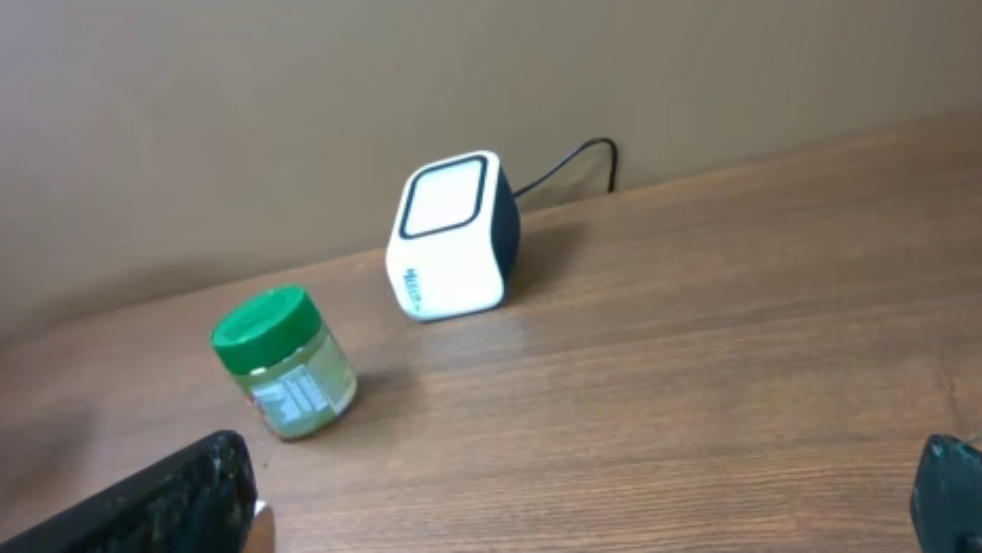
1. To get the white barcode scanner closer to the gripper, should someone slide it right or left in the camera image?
Right
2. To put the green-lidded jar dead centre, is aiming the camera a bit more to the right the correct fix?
No
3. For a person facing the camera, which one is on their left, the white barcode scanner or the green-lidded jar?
The white barcode scanner
